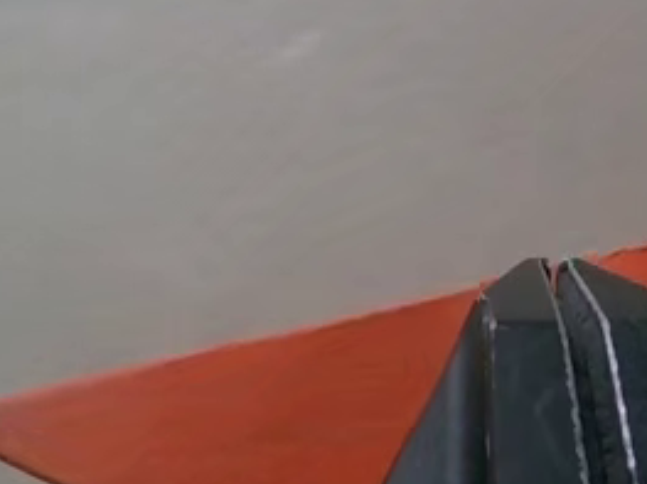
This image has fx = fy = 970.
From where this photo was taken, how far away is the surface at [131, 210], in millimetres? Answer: I'd say 122 mm.
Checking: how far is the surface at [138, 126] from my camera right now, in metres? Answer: 0.130 m.
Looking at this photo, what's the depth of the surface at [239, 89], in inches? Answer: Roughly 5.3 in.
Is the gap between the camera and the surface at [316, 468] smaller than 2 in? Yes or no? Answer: No.
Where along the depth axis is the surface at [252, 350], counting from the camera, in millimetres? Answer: Maybe 110 mm.
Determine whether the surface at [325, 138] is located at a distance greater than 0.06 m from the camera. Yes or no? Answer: Yes.
